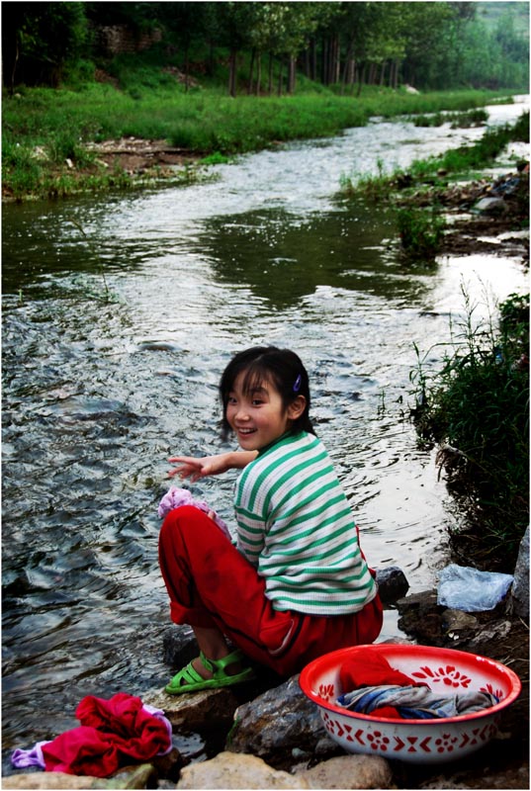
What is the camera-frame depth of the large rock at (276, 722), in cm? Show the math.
Edge pixels: (225, 749), (312, 702)
Real span across the line of sight ≈ 29.3 cm
Apparent span = sqrt((312 - 225)^2 + (749 - 702)^2) = 99 px
Focal length ≈ 870 px
Distance = focal length * real span / apparent span = 870 * 29.3 / 99 = 257.5 cm
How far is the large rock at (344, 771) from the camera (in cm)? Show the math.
Edge pixels: (298, 773), (392, 773)
Real span across the line of sight ≈ 24.7 cm
Apparent span = 392 - 298 = 94 px
Distance = focal length * real span / apparent span = 870 * 24.7 / 94 = 228.6 cm
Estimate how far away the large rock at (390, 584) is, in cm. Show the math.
Edge pixels: (392, 566), (392, 605)
Real span across the line of sight ≈ 16.3 cm
Apparent span = 605 - 566 = 39 px
Distance = focal length * real span / apparent span = 870 * 16.3 / 39 = 363.6 cm
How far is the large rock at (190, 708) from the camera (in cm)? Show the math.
Edge pixels: (144, 702), (238, 702)
Real span across the line of sight ≈ 31.0 cm
Apparent span = 238 - 144 = 94 px
Distance = focal length * real span / apparent span = 870 * 31.0 / 94 = 286.9 cm
